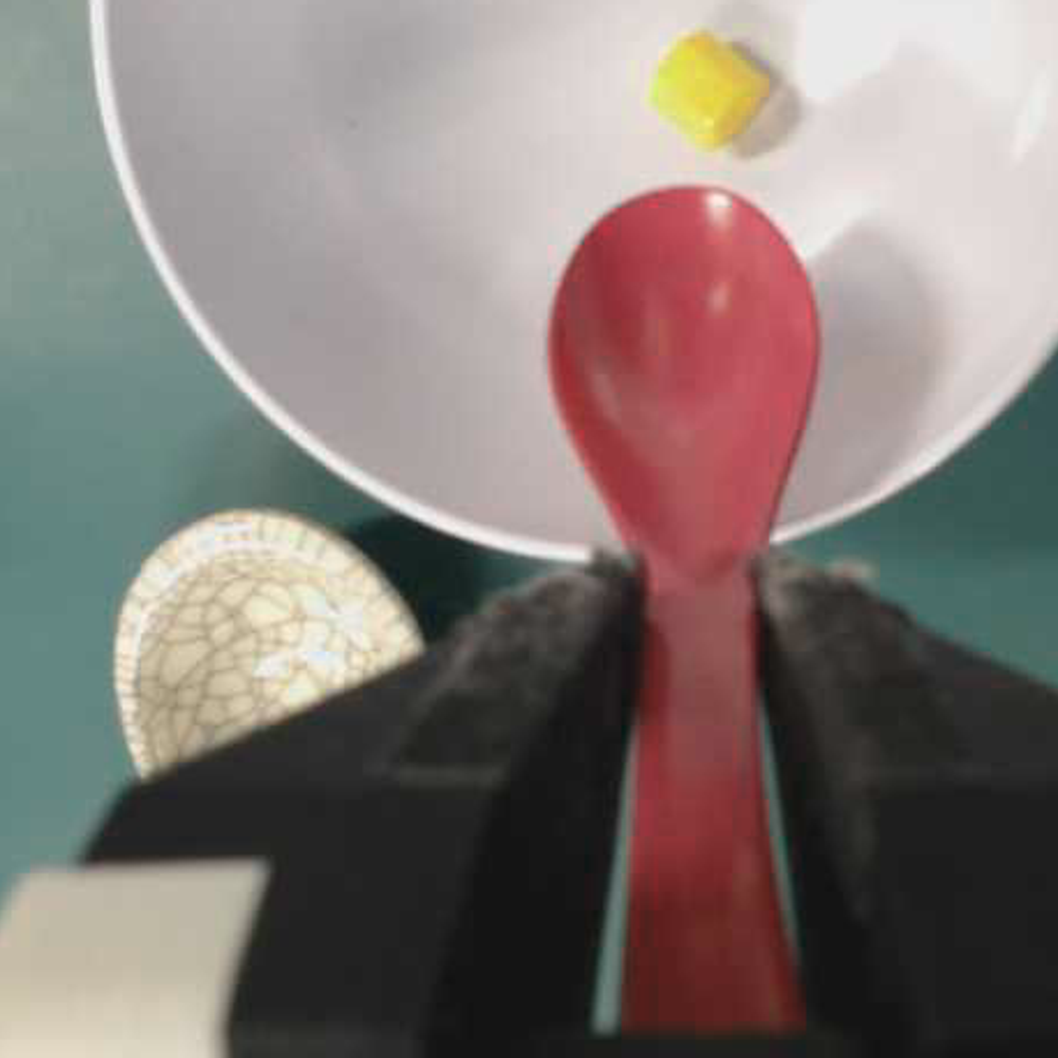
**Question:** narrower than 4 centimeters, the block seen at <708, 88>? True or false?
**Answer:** True.

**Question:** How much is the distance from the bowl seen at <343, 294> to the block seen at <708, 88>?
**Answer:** Roughly 6.7 centimeters.

